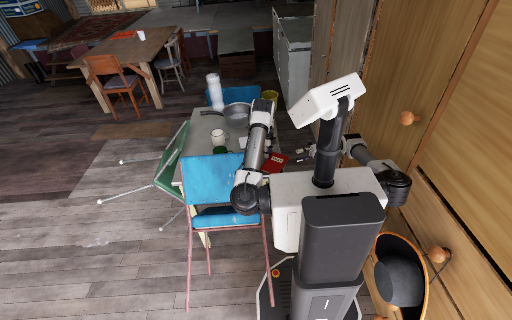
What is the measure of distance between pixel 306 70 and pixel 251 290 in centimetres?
234.3

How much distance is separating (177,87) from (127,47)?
0.900m

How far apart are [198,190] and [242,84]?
3.072 metres

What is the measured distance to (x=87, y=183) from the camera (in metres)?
2.537

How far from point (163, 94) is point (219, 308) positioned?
11.139ft

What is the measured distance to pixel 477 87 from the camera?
2.187 ft

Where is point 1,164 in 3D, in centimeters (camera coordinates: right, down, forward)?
(-302.1, 5.3, 288.7)

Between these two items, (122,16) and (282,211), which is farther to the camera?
(122,16)

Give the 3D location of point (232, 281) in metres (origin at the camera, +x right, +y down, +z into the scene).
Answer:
(-0.164, 0.846, 1.694)

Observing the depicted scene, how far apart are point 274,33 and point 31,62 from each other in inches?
187.84

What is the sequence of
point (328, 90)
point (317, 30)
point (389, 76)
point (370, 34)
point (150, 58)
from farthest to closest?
1. point (150, 58)
2. point (317, 30)
3. point (370, 34)
4. point (389, 76)
5. point (328, 90)

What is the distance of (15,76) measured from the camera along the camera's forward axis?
5.021 m

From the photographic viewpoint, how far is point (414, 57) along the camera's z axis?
93.1 cm

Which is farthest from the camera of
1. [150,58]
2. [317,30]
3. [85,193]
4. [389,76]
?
[150,58]

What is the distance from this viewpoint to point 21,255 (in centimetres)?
196.5

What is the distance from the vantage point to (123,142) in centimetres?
304.3

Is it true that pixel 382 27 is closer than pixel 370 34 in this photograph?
Yes

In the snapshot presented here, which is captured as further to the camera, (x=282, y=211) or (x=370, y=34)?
(x=370, y=34)

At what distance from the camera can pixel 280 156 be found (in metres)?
1.435

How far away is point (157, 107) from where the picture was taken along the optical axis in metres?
3.608

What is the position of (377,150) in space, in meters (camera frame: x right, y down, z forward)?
(0.641, -0.050, 1.283)

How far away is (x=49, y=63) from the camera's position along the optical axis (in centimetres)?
447.3

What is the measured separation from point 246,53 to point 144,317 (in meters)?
4.684
